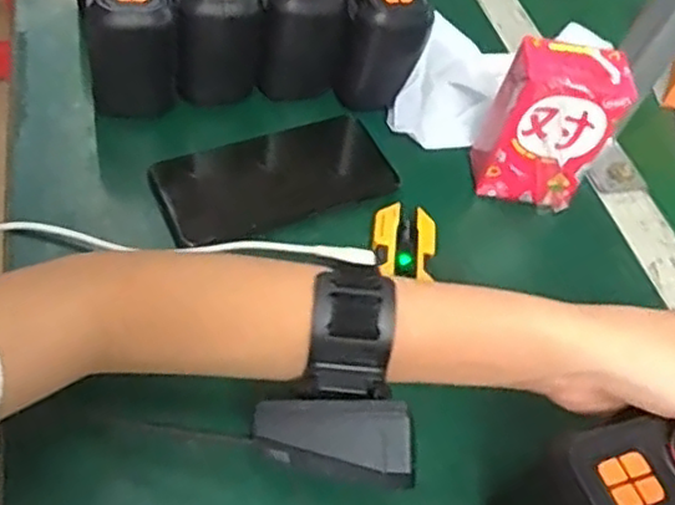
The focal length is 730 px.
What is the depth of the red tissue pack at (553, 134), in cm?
47.4
